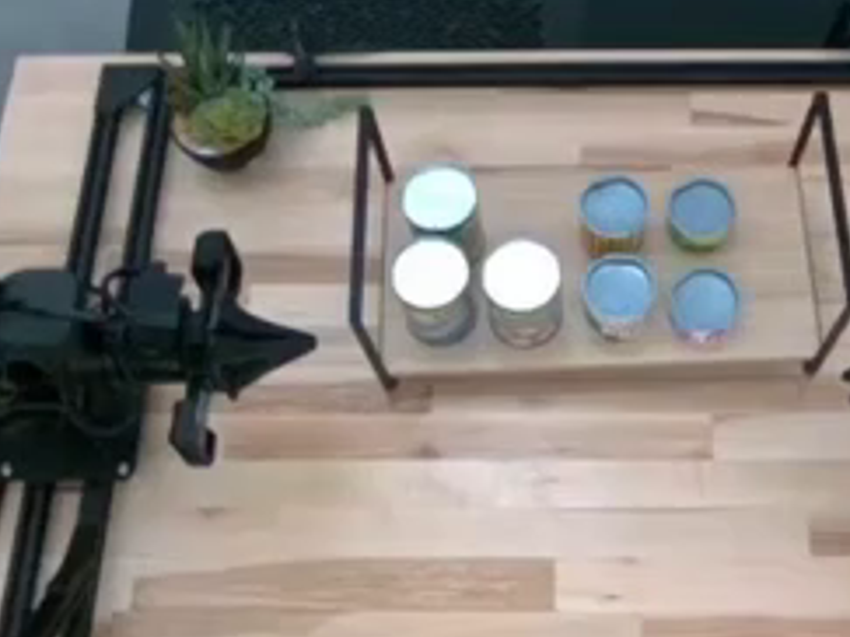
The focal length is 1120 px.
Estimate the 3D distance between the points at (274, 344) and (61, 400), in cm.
19.3
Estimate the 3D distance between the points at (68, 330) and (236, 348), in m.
0.121
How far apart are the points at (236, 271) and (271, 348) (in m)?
0.110
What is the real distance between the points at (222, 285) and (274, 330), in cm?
6.8
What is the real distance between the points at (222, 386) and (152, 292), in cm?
9.5
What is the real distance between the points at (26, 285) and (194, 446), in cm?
16.5
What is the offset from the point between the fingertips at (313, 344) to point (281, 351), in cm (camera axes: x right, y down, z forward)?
-2.2, 0.4, -1.3
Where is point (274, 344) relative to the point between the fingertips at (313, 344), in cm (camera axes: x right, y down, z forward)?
-2.8, -0.1, -1.1
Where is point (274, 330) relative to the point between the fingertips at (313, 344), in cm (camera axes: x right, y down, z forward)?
-2.9, -1.1, -0.4
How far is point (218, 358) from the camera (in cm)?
84.5
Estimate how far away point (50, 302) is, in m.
0.789
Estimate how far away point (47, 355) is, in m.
0.807
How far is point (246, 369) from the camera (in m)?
0.881
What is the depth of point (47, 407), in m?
0.902
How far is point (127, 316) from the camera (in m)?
0.862
